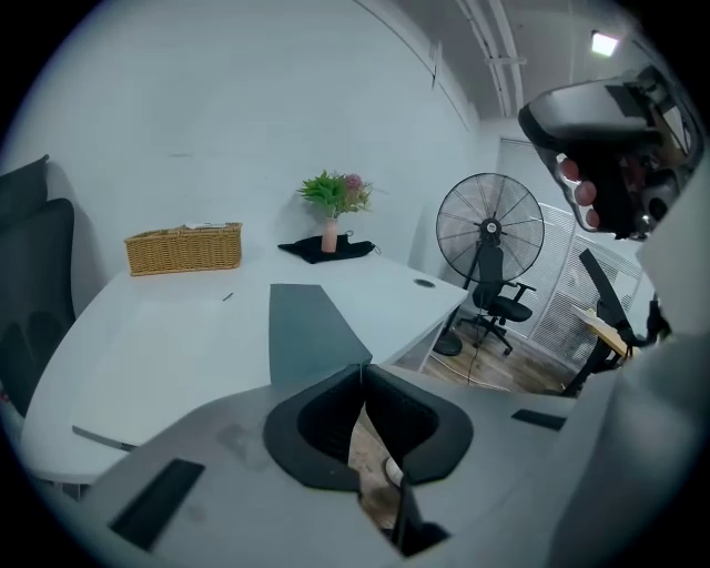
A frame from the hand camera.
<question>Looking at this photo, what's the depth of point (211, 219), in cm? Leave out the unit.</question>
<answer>40.5</answer>
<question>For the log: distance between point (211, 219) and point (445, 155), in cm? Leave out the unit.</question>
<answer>163.5</answer>
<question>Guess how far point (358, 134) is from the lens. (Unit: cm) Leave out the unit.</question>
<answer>60.9</answer>
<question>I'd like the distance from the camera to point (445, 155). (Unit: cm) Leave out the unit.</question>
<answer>111.3</answer>
